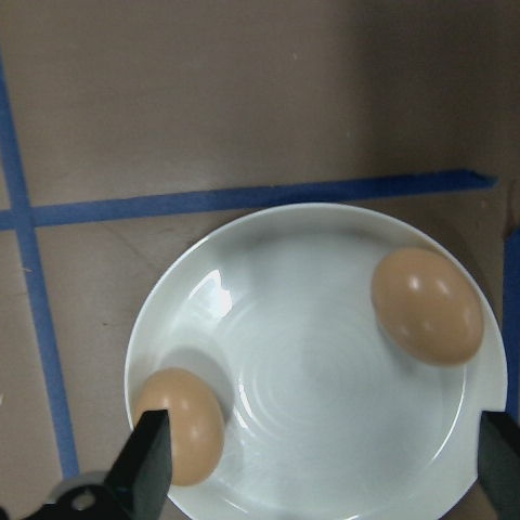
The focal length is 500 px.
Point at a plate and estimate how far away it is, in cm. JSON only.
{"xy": [323, 378], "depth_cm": 25.4}
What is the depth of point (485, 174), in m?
0.235
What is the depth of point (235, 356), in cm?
25.1
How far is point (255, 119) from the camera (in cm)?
23.1
